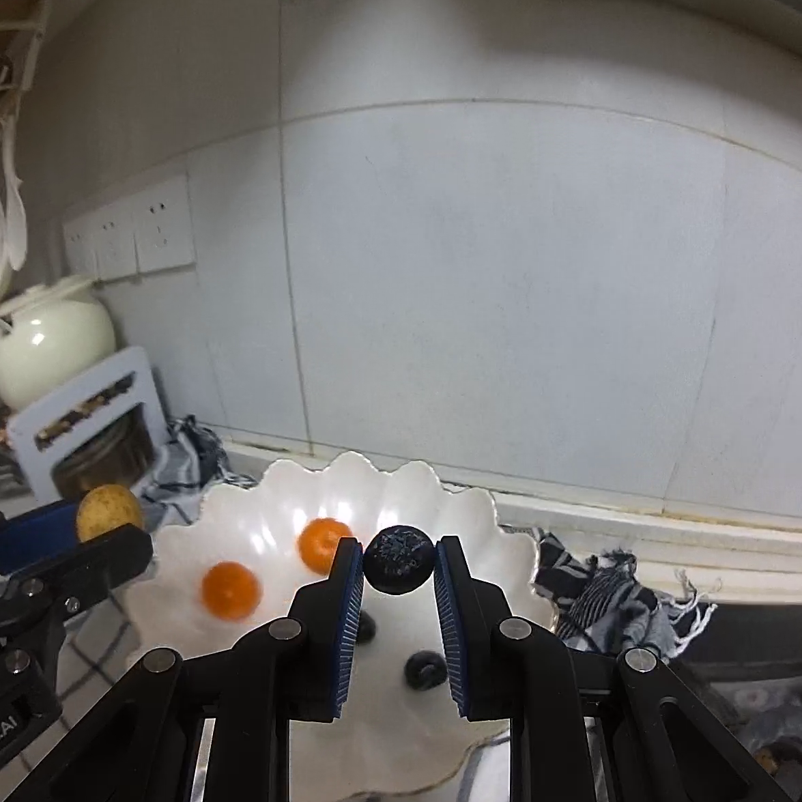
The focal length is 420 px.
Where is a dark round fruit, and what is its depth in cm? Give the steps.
Location: (401, 555)
Opposite edges: (372, 586), (424, 534)
Size in pixels = √((424 − 372)² + (586 − 534)²) = 74 px
True size ≈ 2.2 cm
Depth = focal length × true size ÷ size in pixels = 420 × 2.2 ÷ 74 = 12.5 cm
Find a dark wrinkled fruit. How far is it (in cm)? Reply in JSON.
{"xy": [370, 626], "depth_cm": 26.7}
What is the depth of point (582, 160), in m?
0.212
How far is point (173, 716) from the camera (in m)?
0.053
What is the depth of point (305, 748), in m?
0.199
